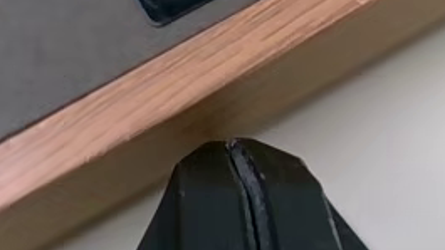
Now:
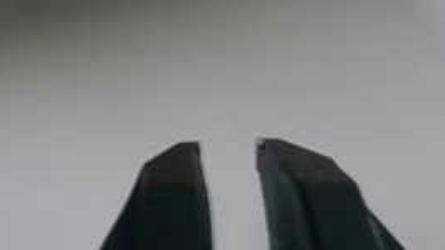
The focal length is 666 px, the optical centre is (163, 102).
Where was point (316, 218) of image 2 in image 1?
on the gripper
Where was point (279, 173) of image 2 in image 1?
on the gripper
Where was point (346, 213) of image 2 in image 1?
on the gripper
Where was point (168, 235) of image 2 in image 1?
on the gripper
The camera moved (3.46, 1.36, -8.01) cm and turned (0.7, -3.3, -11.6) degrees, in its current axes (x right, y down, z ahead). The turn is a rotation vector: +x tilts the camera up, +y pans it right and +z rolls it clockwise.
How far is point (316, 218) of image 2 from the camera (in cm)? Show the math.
Match in image 1: it moves with the camera, so can't triangulate
Depth by eye ≈ 7.2 cm
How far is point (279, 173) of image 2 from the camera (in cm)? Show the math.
Match in image 1: it moves with the camera, so can't triangulate
Depth by eye ≈ 8.1 cm
